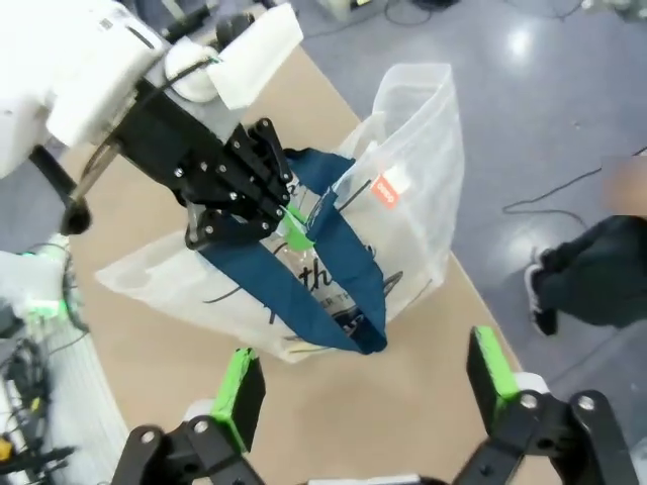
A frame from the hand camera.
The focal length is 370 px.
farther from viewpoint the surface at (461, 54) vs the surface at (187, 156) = surface at (461, 54)
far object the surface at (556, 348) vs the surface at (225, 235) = surface at (556, 348)
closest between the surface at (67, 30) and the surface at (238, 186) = surface at (67, 30)
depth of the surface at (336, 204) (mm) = 273
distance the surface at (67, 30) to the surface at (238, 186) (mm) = 152
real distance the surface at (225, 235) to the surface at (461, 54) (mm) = 1741
